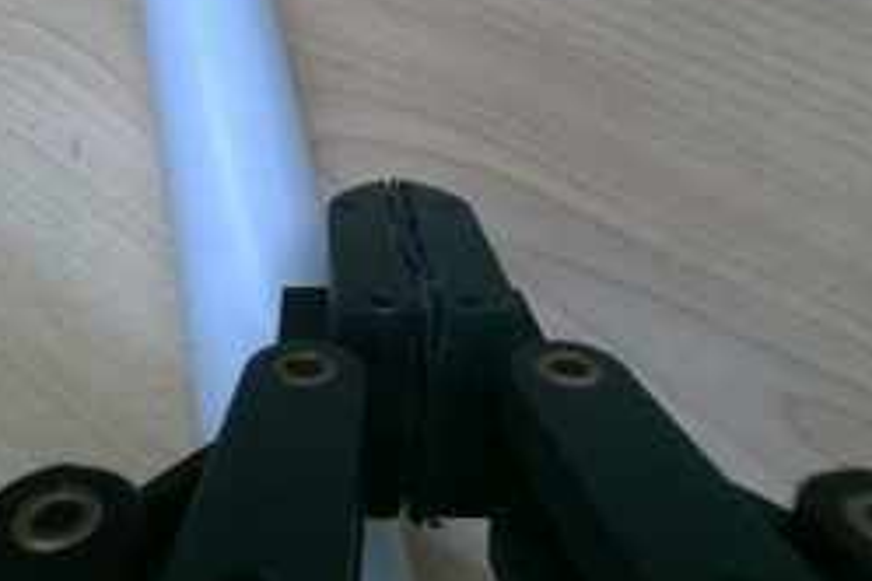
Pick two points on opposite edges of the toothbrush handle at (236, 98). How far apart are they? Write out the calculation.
Physical size ≈ 2.4 cm
Endpoints: (157, 109), (292, 91)
Size in the image = √((292 − 157)² + (109 − 91)²) = 136 px
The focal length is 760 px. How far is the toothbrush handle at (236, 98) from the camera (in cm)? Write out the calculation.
Depth = focal length × physical size / size in the image = 760 × 2.4 / 136 = 13.4 cm
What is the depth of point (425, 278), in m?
0.08
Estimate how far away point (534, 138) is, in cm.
14.0
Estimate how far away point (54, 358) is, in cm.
13.0
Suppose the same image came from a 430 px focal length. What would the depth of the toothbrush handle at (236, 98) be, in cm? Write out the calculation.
Depth = focal length × physical size / size in the image = 430 × 2.4 / 136 = 7.6 cm
